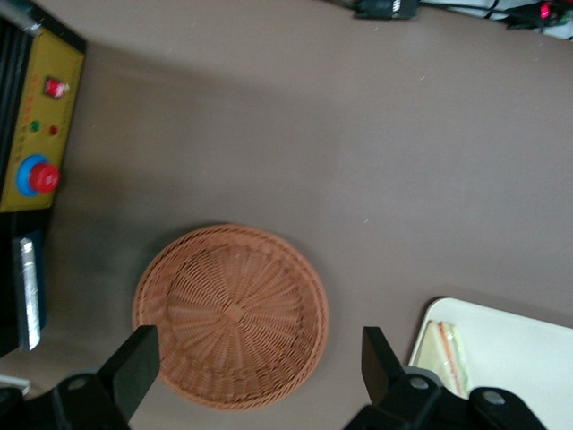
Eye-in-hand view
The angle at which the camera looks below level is 83°.
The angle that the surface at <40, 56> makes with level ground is 88°.
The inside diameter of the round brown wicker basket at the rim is 10.7 in.
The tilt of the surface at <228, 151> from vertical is 90°.
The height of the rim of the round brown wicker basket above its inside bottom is 1.6 in.
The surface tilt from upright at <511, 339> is 90°.
